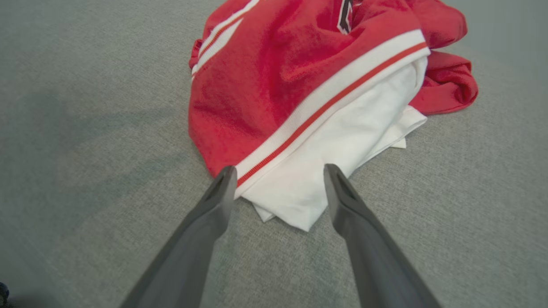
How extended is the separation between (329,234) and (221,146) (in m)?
0.079

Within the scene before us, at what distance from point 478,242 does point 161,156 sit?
0.199m

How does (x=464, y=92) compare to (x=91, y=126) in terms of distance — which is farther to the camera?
(x=464, y=92)

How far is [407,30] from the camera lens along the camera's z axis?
12.0cm

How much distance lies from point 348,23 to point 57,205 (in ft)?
0.710

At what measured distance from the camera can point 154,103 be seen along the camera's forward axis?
0.165 meters

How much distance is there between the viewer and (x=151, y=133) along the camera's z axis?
0.496 feet

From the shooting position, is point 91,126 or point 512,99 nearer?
point 91,126

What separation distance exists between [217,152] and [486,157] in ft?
0.624

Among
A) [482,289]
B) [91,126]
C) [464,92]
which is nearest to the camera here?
[482,289]

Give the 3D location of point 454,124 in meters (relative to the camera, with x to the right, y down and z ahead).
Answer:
(0.143, -0.023, 0.171)

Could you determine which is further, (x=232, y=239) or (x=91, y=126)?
(x=91, y=126)

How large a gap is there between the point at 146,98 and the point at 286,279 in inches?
6.32

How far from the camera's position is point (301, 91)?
0.120m

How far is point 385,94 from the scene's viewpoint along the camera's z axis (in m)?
0.122

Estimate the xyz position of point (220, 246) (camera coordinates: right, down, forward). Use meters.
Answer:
(-0.029, 0.050, 0.117)

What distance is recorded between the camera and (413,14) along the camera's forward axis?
0.126 m

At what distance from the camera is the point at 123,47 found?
20.1 centimetres

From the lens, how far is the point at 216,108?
126mm

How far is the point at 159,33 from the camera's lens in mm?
215

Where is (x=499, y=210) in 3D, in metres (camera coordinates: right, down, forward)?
(0.143, 0.036, 0.134)

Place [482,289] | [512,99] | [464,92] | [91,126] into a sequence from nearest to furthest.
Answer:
[482,289], [91,126], [464,92], [512,99]

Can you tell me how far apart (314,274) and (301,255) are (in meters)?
0.011
